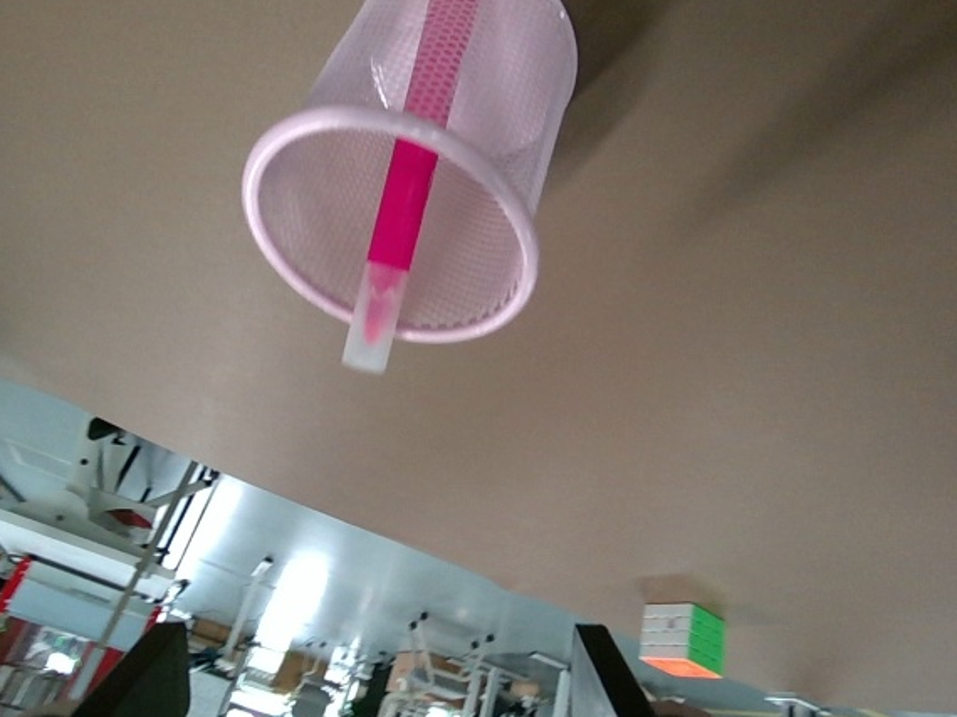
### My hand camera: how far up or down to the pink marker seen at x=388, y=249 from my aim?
Up: 0.102 meters.

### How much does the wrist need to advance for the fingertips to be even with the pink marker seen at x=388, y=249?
0.045 meters.

